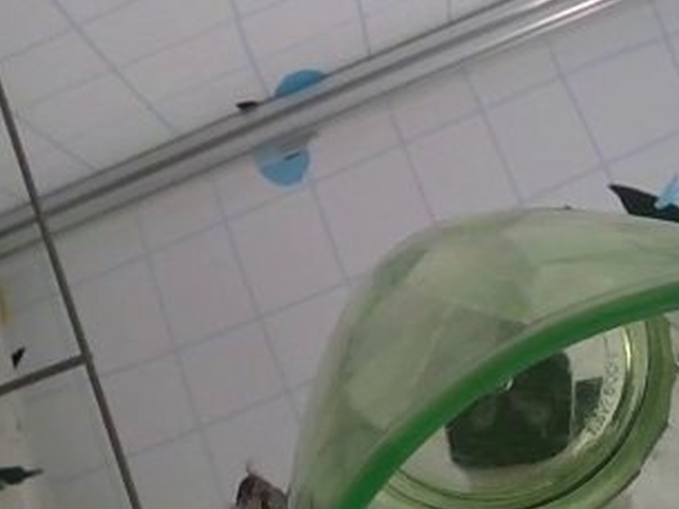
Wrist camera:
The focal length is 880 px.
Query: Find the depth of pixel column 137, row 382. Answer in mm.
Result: 764mm
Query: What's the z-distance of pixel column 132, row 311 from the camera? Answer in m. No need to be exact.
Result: 0.78m
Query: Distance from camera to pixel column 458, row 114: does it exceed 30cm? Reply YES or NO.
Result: YES
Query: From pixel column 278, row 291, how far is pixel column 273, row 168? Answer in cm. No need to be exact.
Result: 11cm
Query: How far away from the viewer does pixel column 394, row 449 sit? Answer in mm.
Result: 83mm
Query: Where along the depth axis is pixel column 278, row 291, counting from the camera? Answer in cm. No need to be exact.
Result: 77cm
